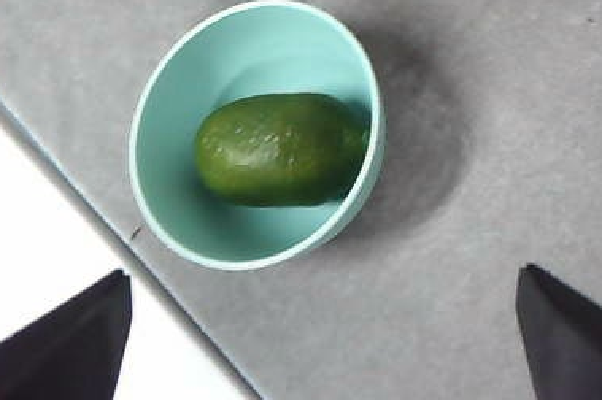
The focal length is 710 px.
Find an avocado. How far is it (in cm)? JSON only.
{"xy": [280, 151], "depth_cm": 30.3}
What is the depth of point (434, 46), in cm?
34.7
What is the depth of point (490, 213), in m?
0.314
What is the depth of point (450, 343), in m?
0.305
